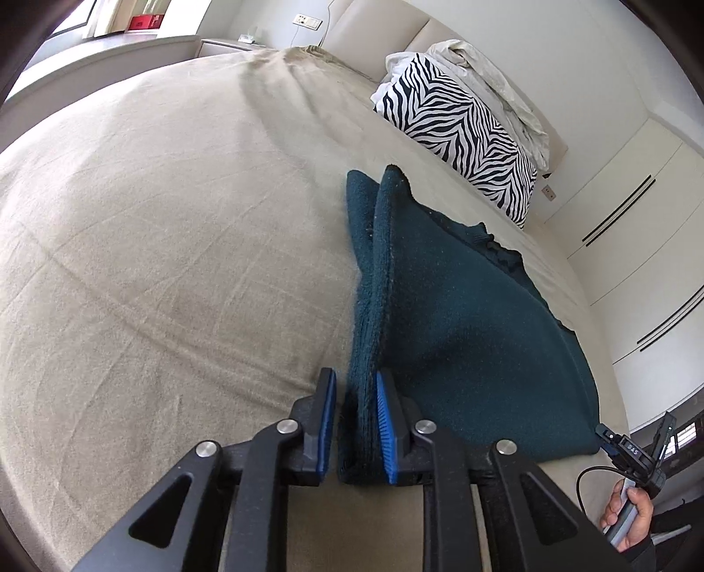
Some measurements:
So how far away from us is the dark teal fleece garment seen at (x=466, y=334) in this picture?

18.7cm

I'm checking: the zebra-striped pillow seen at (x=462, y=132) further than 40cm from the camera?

yes

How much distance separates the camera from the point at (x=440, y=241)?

24.2cm

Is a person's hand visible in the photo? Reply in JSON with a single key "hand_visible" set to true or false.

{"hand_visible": true}

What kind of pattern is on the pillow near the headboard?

It has black and white zebra stripes.

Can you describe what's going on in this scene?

A gripper with two dark jaws is reaching toward a folded dark teal piece of fabric on a bed with a beige sheet. A hand at the right holds another gripper-like device near the fabric's far corner. Pillows, a padded headboard and white cabinets are in the background.

